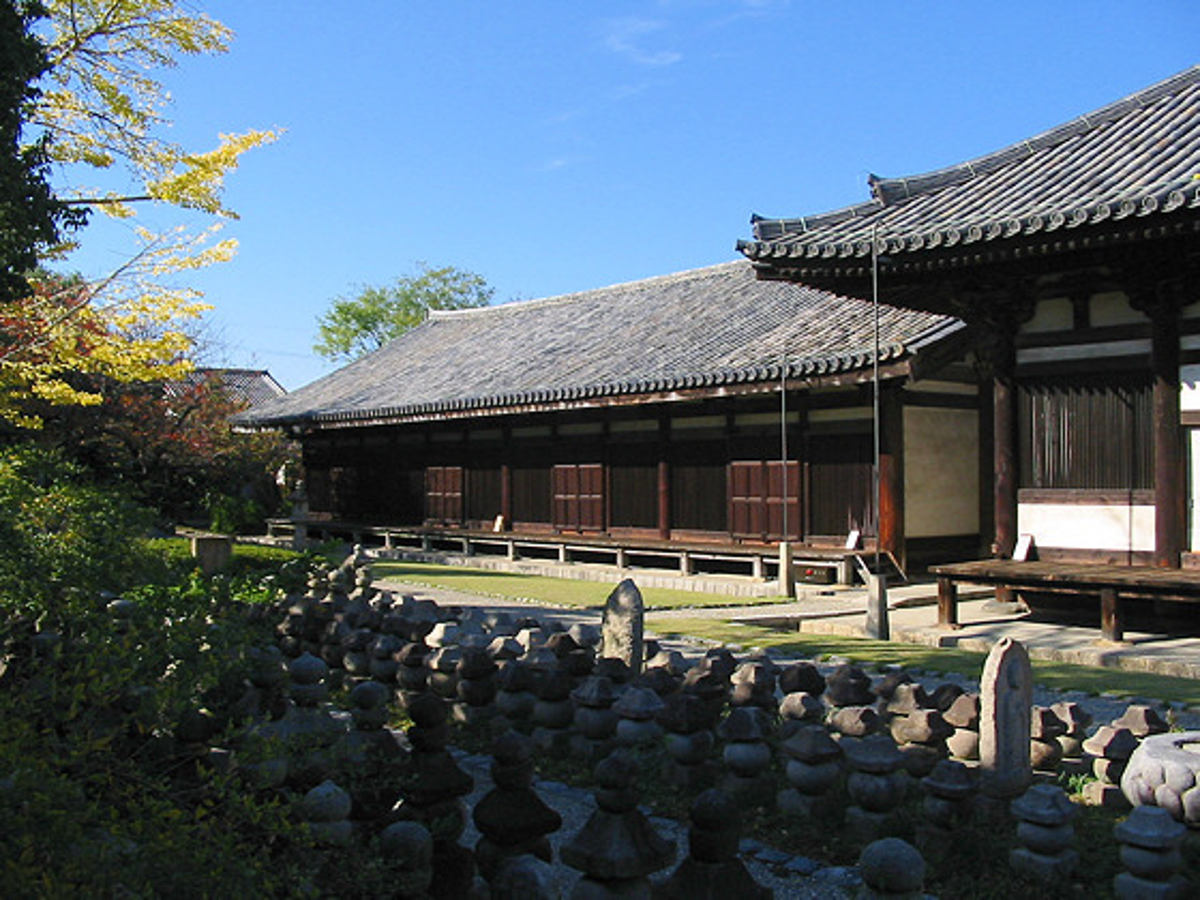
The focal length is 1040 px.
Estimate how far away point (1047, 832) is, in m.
4.121
